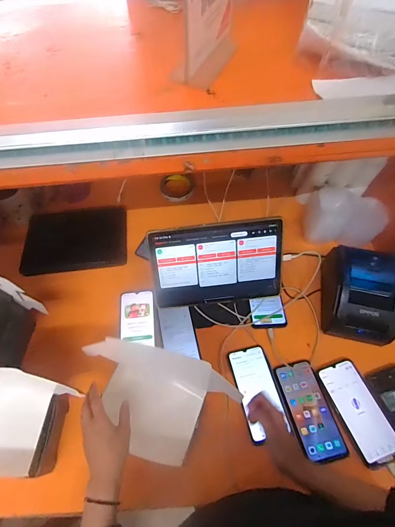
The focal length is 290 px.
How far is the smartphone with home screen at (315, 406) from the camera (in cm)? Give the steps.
Opposite edges: (289, 364), (330, 461)
Real span ≈ 19.6 cm
Apparent span = √((330 − 289)² + (461 − 364)²) = 105 px
Distance = focal length × real span ÷ apparent span = 290 × 19.6 ÷ 105 = 54.1 cm
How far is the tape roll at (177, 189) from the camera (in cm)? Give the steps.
Opposite edges: (159, 187), (194, 187)
Real span ≈ 9.7 cm
Apparent span = 194 − 159 = 35 px
Distance = focal length × real span ÷ apparent span = 290 × 9.7 ÷ 35 = 80.4 cm
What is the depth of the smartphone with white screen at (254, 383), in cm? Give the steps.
Opposite edges: (236, 350), (263, 444)
Real span ≈ 18.8 cm
Apparent span = √((263 − 236)² + (444 − 350)²) = 98 px
Distance = focal length × real span ÷ apparent span = 290 × 18.8 ÷ 98 = 55.6 cm
